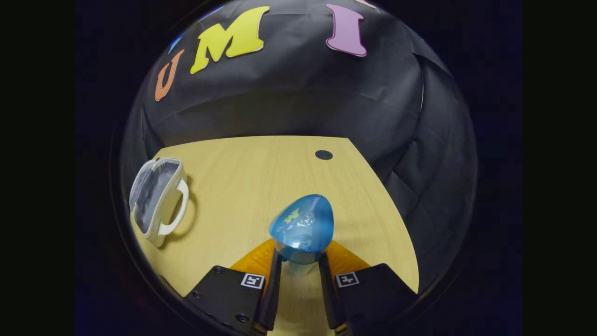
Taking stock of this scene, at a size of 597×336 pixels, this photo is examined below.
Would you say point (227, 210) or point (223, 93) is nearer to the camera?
point (227, 210)

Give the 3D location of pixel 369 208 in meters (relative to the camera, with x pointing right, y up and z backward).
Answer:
(0.171, -0.069, -0.321)

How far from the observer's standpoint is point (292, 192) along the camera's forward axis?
0.35 meters

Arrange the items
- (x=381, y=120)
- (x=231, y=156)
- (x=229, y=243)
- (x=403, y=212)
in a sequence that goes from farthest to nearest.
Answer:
(x=403, y=212) → (x=381, y=120) → (x=231, y=156) → (x=229, y=243)

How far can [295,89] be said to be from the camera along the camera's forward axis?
1.547 ft

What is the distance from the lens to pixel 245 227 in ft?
0.89

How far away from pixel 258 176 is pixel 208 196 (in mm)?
139

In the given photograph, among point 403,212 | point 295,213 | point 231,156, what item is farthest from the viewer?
point 403,212

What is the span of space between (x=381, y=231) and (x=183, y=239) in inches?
16.25

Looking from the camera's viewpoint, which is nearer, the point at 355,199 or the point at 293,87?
the point at 355,199

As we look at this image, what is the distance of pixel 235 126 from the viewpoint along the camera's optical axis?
58.3 cm

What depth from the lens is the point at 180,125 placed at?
0.53m

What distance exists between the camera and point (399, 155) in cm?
73.3

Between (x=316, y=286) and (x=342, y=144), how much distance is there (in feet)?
1.76

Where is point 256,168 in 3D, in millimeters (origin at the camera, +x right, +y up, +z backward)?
(-106, 45, -415)

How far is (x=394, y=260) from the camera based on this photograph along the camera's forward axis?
214mm

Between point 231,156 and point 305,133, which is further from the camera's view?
point 305,133

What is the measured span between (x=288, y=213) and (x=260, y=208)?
0.22 metres

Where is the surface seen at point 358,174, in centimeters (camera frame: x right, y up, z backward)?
(18.4, 2.7, -42.0)

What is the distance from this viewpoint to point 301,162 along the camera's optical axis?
0.45 metres

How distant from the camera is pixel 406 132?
0.61 m

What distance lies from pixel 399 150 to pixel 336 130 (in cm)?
42.7

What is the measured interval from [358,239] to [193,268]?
31.9 cm
